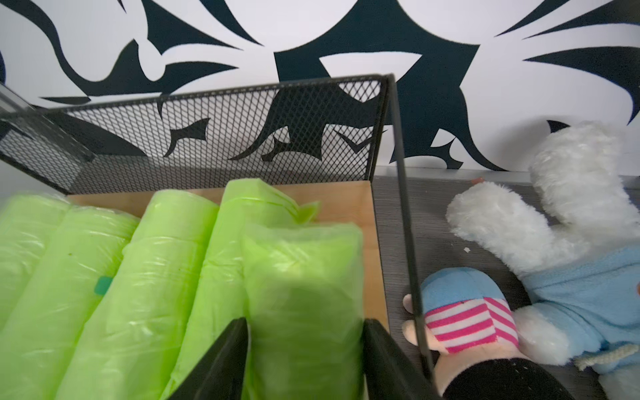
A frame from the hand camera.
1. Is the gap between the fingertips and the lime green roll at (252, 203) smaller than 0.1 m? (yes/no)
Yes.
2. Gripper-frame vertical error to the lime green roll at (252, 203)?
Up 0.031 m.
